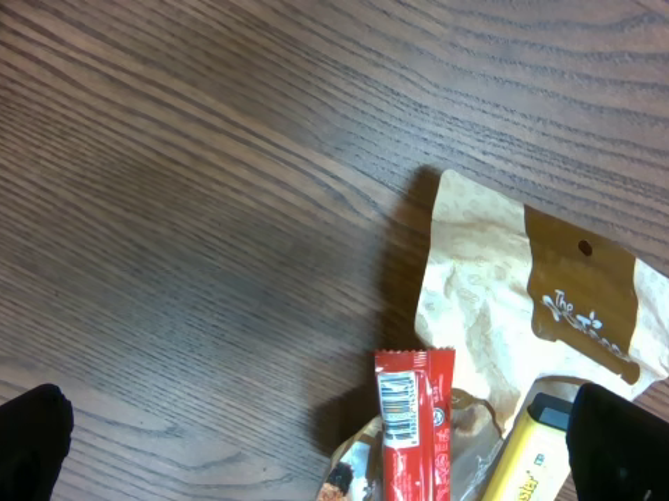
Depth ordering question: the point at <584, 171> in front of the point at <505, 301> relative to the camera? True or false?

false

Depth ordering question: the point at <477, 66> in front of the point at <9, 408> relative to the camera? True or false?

false

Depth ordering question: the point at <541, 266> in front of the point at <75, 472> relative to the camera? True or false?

true

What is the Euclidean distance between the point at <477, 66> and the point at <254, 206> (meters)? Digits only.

0.121

